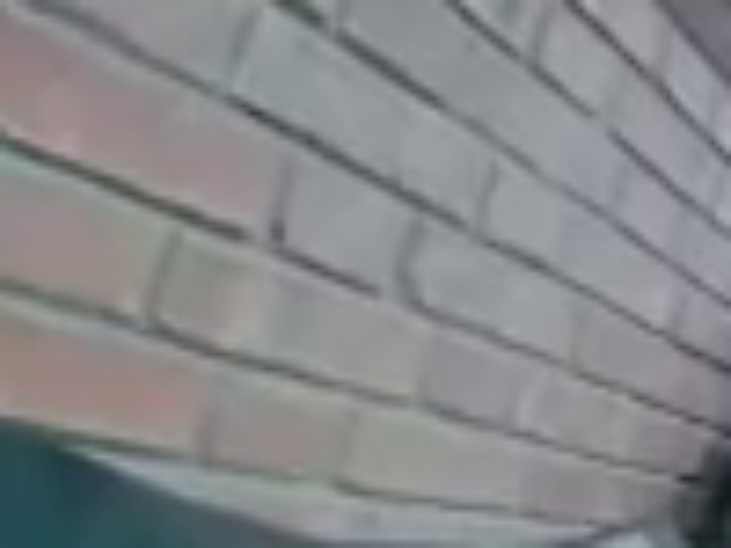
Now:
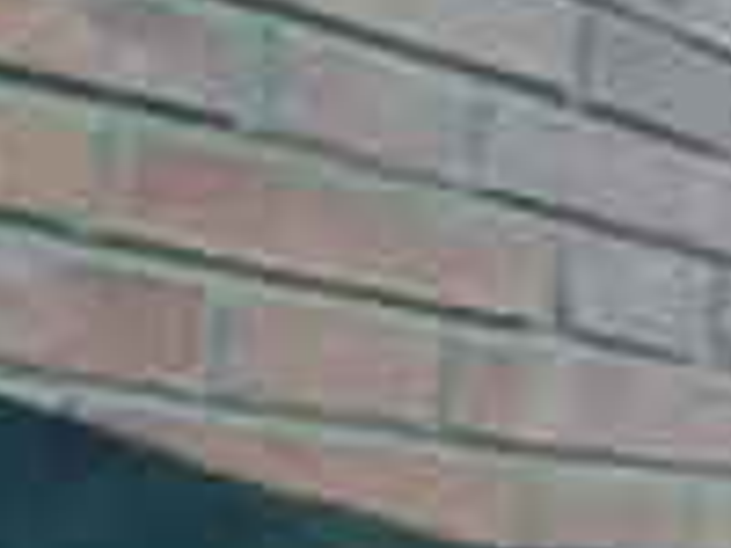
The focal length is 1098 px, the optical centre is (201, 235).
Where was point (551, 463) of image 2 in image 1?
[238, 370]
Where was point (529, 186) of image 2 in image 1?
[274, 103]
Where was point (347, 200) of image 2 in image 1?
[106, 83]
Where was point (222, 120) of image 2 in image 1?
out of view
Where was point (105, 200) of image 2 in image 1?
out of view
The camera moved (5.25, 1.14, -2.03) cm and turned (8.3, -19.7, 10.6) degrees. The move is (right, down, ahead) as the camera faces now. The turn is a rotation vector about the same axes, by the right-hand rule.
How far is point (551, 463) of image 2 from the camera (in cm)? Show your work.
In image 1: (238, 370)
Lens distortion: too large to triangulate
Depth by eye ≈ 54.0 cm
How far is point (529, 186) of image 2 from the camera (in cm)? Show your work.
In image 1: (274, 103)
Lens distortion: too large to triangulate
Depth by eye ≈ 53.7 cm
